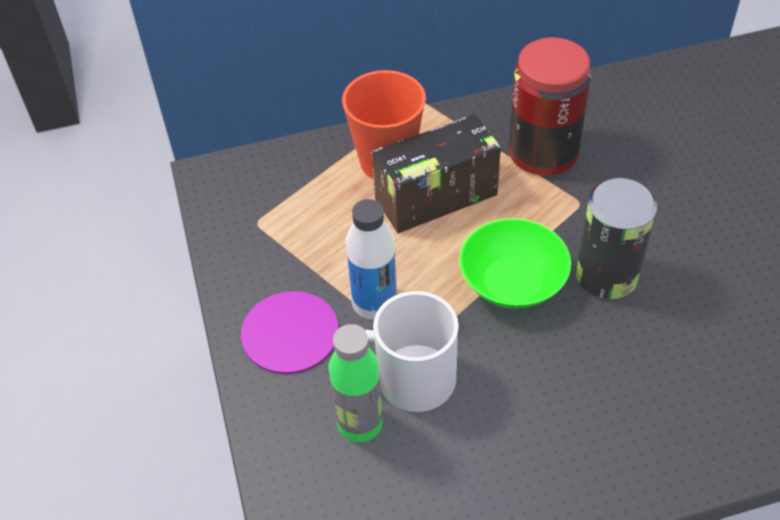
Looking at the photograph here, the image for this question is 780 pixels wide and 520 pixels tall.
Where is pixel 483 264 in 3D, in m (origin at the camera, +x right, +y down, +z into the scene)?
(0.101, 0.005, 1.090)

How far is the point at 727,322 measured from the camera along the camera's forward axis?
1.04 m

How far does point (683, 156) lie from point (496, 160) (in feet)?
0.79

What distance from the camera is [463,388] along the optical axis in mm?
1004

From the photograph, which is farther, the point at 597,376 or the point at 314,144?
the point at 314,144

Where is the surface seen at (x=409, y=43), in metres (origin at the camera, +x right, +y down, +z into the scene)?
(0.031, -0.348, 1.634)

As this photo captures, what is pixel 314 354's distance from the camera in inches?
40.55

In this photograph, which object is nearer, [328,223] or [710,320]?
[710,320]

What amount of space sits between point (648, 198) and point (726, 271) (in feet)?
0.52

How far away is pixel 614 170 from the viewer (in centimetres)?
118.0

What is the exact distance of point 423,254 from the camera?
111.1 cm

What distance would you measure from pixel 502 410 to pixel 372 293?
0.570 ft

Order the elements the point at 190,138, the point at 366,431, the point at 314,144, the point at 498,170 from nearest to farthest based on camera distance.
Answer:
the point at 366,431, the point at 498,170, the point at 314,144, the point at 190,138

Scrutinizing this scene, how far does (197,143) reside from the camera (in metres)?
1.67

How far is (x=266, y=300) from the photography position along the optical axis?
1075mm

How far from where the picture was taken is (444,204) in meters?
1.13

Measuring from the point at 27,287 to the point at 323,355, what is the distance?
4.376ft
